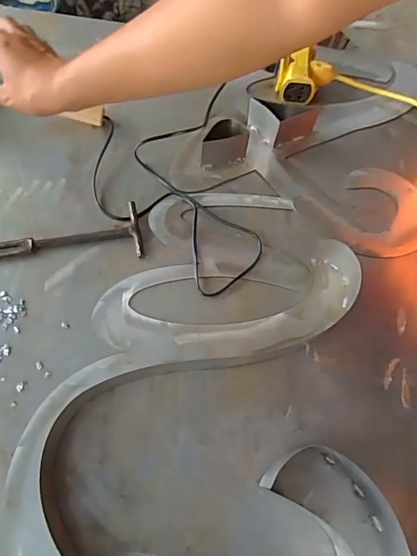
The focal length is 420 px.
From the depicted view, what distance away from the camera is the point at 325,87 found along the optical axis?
27.00 inches

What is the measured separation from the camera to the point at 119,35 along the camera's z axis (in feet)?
1.355

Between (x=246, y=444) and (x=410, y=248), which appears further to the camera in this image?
(x=410, y=248)

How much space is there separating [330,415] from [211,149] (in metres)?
0.385

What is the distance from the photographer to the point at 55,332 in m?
0.511

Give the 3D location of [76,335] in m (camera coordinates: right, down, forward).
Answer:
(-0.164, 0.073, 0.510)

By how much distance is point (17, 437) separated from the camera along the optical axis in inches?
18.07

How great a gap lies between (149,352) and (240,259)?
17.1cm

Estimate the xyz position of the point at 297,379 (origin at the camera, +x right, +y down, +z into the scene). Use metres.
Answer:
(0.105, 0.123, 0.509)

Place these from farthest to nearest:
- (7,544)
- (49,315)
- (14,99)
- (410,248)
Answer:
1. (410,248)
2. (49,315)
3. (14,99)
4. (7,544)

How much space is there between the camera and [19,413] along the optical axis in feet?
1.540

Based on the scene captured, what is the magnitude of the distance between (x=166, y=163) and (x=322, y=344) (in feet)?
1.087

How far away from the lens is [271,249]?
574 mm

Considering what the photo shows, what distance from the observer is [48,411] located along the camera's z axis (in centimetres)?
46.9

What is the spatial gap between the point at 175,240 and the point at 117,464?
28.9 centimetres

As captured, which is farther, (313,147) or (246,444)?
(313,147)

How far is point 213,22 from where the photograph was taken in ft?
1.222

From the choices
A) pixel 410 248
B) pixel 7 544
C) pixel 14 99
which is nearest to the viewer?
pixel 7 544

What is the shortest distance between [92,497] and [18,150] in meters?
0.498

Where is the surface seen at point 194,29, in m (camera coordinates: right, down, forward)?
(-0.014, -0.212, 0.382)

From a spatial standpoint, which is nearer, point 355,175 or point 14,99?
point 14,99

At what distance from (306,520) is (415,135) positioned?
570 mm

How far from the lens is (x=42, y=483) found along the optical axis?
1.411ft
